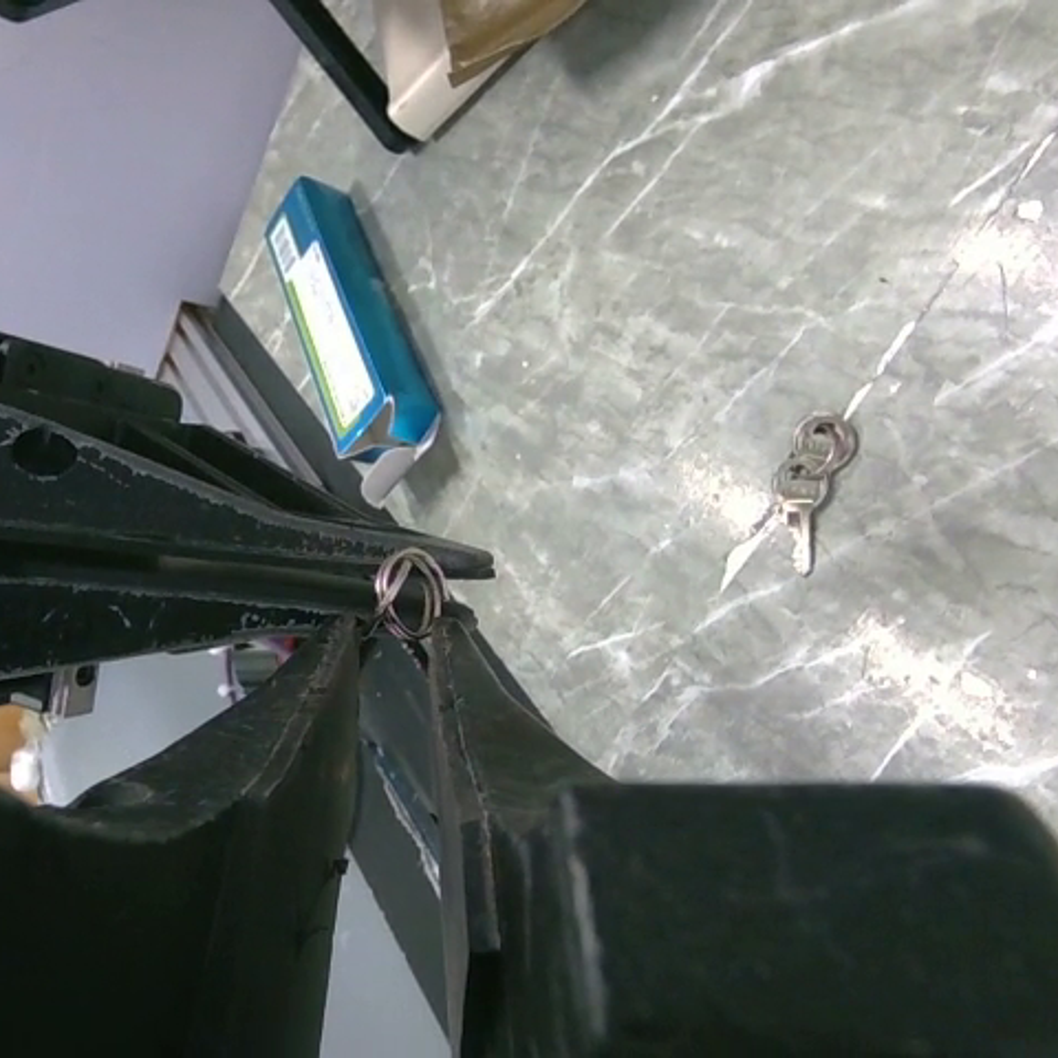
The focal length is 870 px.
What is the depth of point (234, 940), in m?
0.07
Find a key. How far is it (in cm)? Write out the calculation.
Position in the image: (801, 490)
Opposite edges: (802, 455), (802, 574)
Span in the image = 574 - 455 = 119 px
Actual span ≈ 4.1 cm
Depth = focal length · actual span / span in the image = 870 · 4.1 / 119 = 30.0 cm
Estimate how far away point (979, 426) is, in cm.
26.1
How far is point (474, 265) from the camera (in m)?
0.45
